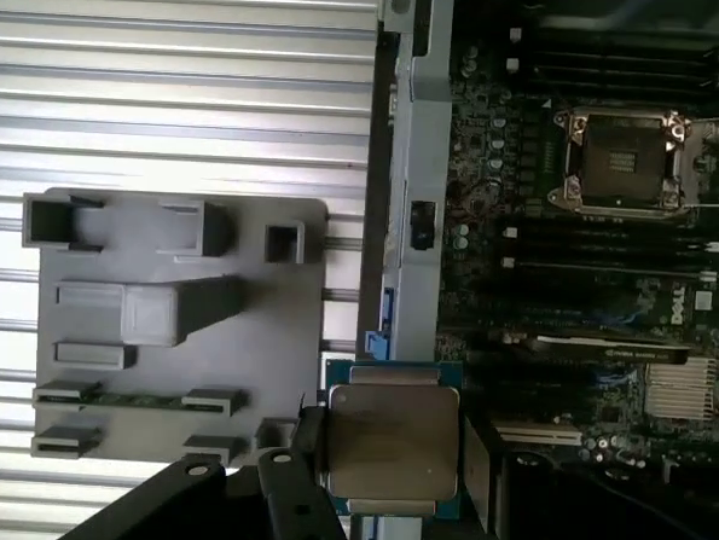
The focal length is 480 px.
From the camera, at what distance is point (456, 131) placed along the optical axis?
13.48 inches

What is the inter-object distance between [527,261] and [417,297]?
0.568 feet

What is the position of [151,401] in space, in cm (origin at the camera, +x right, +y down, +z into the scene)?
(-15.7, 9.9, 35.5)

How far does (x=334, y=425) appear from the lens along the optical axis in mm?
157

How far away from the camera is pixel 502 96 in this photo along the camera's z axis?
0.34 m

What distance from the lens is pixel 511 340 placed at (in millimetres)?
286

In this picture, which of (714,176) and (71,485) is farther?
(71,485)

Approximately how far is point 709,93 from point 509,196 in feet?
0.52

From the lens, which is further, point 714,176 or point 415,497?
point 714,176

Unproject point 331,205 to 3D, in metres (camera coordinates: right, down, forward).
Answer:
(-0.021, -0.049, 0.366)

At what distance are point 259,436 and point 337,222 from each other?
0.545 feet

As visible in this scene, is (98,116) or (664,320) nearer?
(664,320)

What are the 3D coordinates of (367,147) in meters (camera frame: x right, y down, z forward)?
(0.006, -0.092, 0.364)

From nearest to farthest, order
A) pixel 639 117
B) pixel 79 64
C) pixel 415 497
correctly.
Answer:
pixel 415 497
pixel 639 117
pixel 79 64

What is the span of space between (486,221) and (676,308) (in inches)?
6.02

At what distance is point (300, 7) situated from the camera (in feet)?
1.19

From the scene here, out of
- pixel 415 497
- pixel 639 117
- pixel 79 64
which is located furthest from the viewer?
pixel 79 64

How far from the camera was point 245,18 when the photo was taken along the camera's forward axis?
0.36m

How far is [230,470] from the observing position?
354 millimetres

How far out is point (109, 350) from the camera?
354mm

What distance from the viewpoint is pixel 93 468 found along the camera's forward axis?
37.3 centimetres

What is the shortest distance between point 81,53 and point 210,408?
29.0 cm
